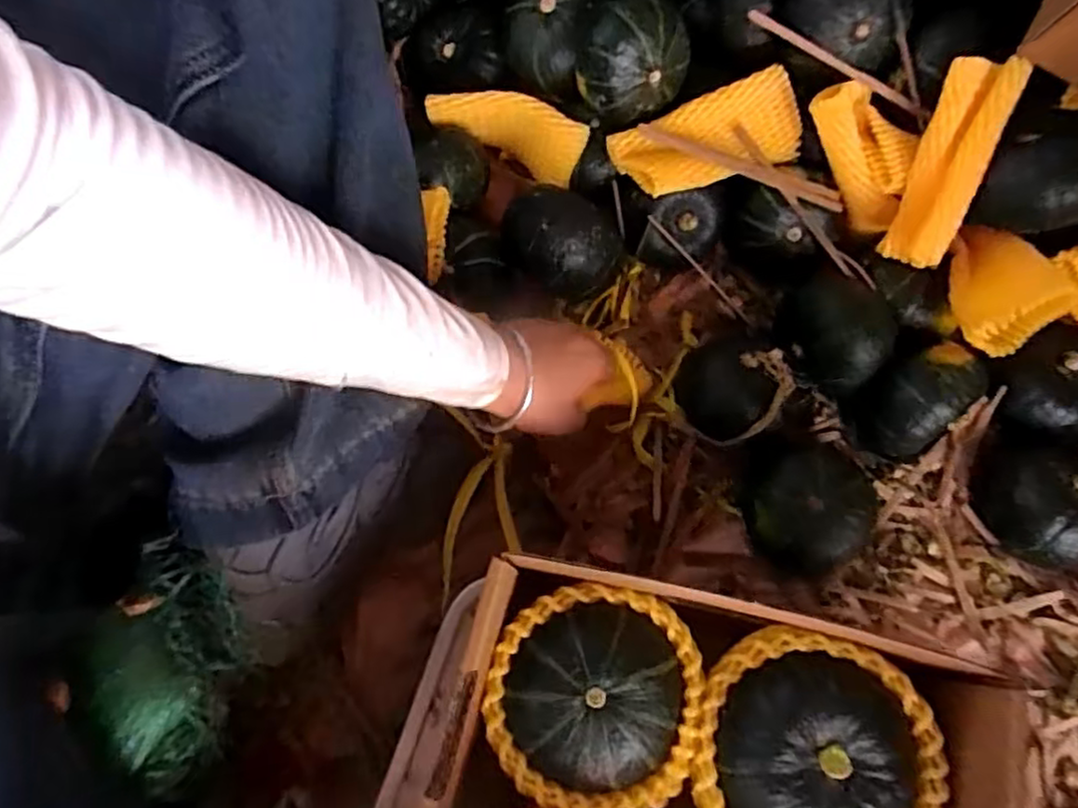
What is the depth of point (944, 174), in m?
0.468
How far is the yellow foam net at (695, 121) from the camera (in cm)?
52.9
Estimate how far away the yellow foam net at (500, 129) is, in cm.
57.5
